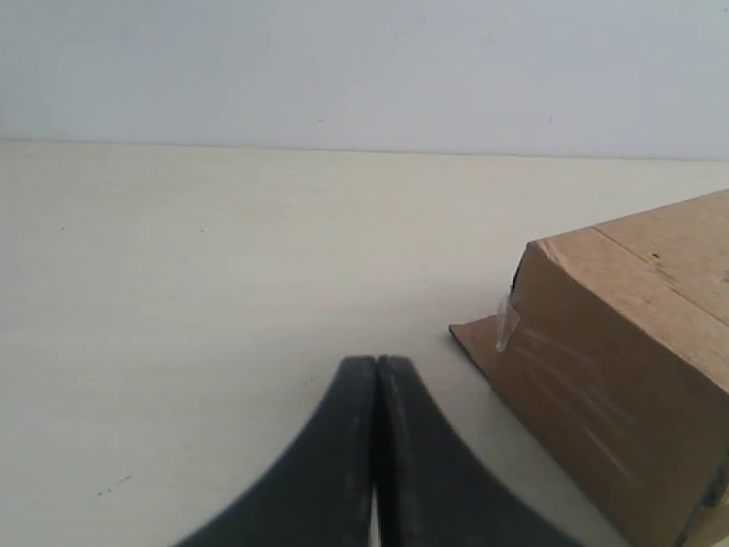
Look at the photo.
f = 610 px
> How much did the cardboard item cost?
The photo doesn't show what it cost, so I can't tell.
> Need the closer of the spot at pixel column 717, row 224 and the box @ column 639, row 364 to the camera.
the box @ column 639, row 364
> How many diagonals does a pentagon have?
A pentagon has five diagonals.
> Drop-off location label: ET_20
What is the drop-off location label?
The drop-off location label is ET_20.
> Now find how far the box @ column 639, row 364 is from the spot at pixel column 195, row 279.
approximately 31.2 centimetres
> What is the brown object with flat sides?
It looks like a cardboard box.
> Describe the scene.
A pale, light wood-toned surface stretches back to a plain whitish wall. A brown cardboard object sits on the right, partly out of view. Dark gripper fingers reach in from the bottom edge.
